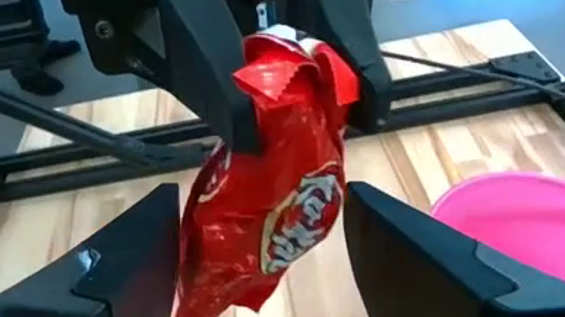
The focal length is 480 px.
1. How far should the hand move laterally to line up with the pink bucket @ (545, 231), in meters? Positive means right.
+0.253
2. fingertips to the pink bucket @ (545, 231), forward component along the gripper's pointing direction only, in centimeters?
24.3
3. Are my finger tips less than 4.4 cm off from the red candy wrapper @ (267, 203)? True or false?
True
